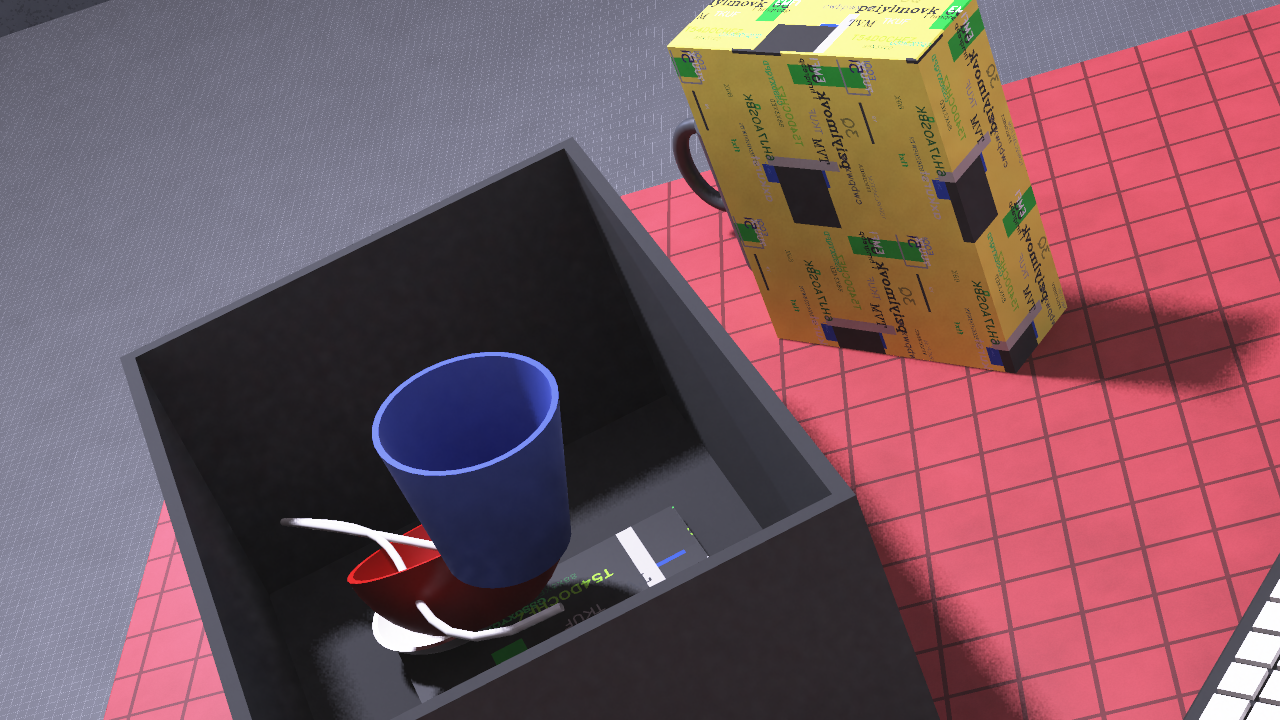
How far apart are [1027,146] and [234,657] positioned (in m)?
0.634

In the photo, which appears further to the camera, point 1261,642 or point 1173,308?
point 1173,308

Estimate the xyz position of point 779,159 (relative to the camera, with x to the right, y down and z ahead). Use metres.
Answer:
(0.073, -0.105, 1.278)

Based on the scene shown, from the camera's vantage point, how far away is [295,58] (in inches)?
141.97

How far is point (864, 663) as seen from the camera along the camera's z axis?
1.006 meters

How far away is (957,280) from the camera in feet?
4.125

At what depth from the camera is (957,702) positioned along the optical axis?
3.610 feet

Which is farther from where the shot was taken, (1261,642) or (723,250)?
(723,250)

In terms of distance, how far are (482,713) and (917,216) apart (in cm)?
41.1

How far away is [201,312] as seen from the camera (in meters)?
3.080

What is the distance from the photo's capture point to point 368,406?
4.292 ft

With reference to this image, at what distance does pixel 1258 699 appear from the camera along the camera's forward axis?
3.352ft

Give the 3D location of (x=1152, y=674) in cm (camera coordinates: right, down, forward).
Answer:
(22.5, 13.8, 107.4)

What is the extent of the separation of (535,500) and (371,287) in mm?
249

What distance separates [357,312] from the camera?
1.281m

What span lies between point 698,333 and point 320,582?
32.2cm

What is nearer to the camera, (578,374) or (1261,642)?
(1261,642)

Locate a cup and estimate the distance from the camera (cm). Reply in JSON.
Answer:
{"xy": [494, 499], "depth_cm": 105.5}
